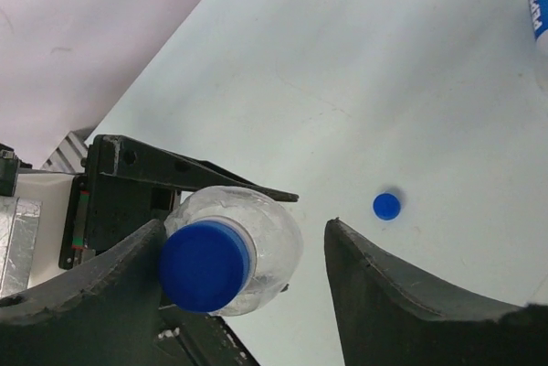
Suppose each object is pasted where the other one was. Is the bottle seen at (x=230, y=254) now to the left or right of the small round blue plastic cap seen at (x=386, y=206)? Answer in JSON. -> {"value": "right"}
Which vertical edge of the picture, right or left, is nearest to the small round blue plastic cap seen at (x=386, y=206)? Answer in JSON. -> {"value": "right"}
Sorting items by how far they are from the camera, farthest first, does the bottle seen at (x=230, y=254) come after the small round blue plastic cap seen at (x=386, y=206)? Answer in JSON. -> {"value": "yes"}
If you set aside whichever of the small round blue plastic cap seen at (x=386, y=206) and the bottle seen at (x=230, y=254) is farther from the camera, is the bottle seen at (x=230, y=254) what remains? Answer in JSON. -> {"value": "yes"}
